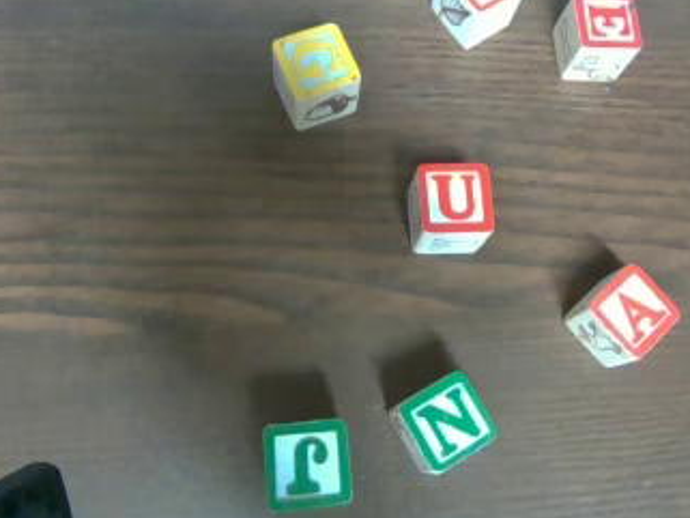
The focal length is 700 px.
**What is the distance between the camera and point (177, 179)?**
About 31.3cm.

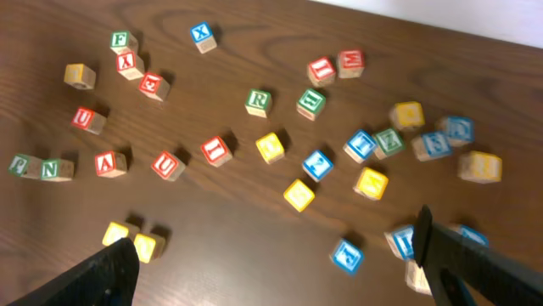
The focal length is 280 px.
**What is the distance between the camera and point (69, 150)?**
About 44.5cm.

